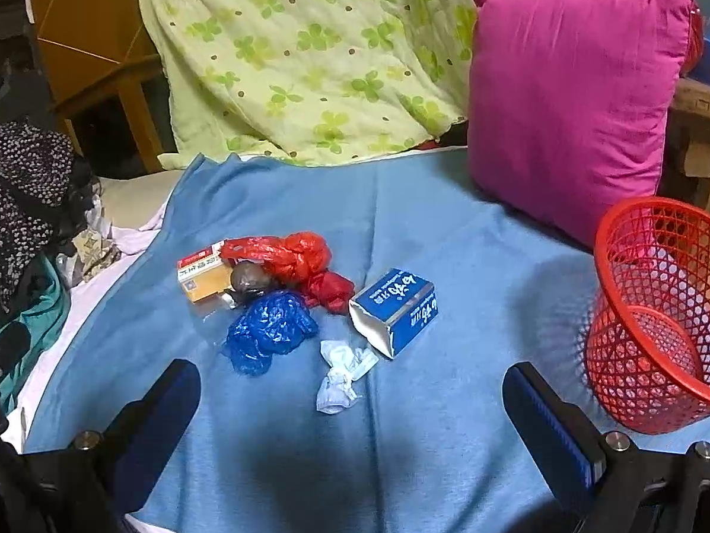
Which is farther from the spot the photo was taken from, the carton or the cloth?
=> the carton
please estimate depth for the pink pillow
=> 34.6 centimetres
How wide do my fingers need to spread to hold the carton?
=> 9.3 centimetres
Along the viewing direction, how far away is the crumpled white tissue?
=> 33.0 centimetres
